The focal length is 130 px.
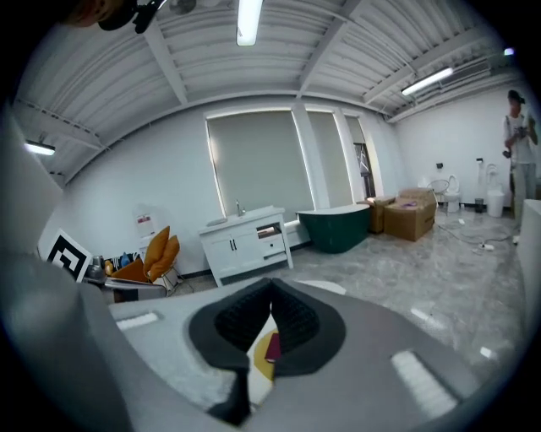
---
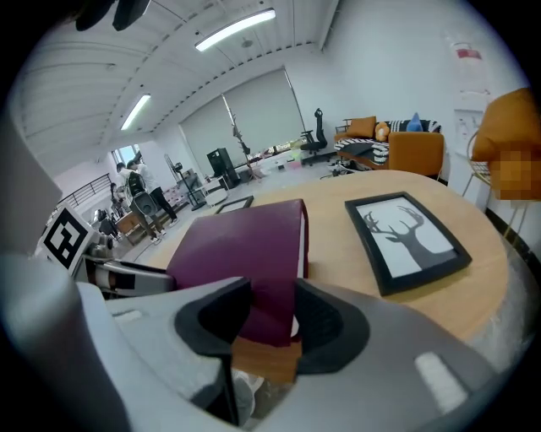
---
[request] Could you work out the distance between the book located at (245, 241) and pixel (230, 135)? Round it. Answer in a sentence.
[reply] The distance separating the book located at (245, 241) and pixel (230, 135) is roughly 13 ft.
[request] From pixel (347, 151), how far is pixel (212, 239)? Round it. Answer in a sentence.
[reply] As the crow flies, pixel (347, 151) to pixel (212, 239) is 7 ft.
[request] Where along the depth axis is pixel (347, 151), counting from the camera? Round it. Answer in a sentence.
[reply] Pixel (347, 151) sits 5 ft from the camera.
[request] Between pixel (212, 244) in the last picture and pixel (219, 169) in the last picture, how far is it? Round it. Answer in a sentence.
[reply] The segment joining pixel (219, 169) in the last picture and pixel (212, 244) in the last picture has a length of 11 ft.
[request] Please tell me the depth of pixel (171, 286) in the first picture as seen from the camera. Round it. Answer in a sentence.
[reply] Relative to the camera, pixel (171, 286) in the first picture sits at a depth of 5 ft.
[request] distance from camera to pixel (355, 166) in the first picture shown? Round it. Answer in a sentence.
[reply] Measured from the camera, pixel (355, 166) in the first picture shown is 7 ft away.
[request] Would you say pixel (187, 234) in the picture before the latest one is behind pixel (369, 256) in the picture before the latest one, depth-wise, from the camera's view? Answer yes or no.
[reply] yes
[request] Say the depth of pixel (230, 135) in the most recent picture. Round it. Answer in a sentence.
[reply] The depth of pixel (230, 135) in the most recent picture is 10 ft.
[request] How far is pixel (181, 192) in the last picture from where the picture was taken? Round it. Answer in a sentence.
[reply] Measured from the camera, pixel (181, 192) in the last picture is 11 ft away.
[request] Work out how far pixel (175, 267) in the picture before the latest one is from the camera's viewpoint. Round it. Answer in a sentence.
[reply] Pixel (175, 267) in the picture before the latest one has a depth from the camera of 5 ft.
